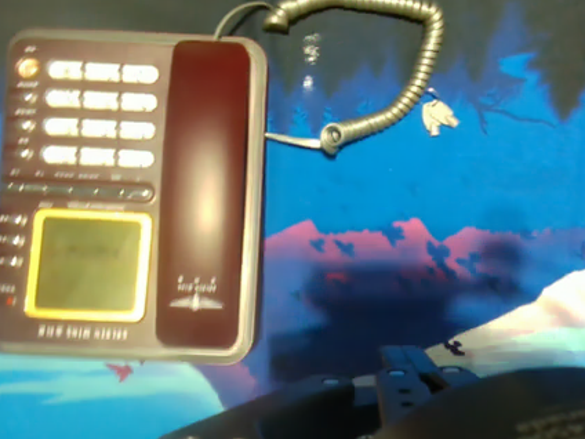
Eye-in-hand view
How far does the camera sit from pixel (340, 147), in m? Leave out the unit.
=> 0.425
I'd like the distance from the camera to pixel (113, 232). [m] Leave out the unit.
=> 0.396
What's the straight distance from pixel (478, 191) over to pixel (44, 326), in m? Leave out the unit.
=> 0.301
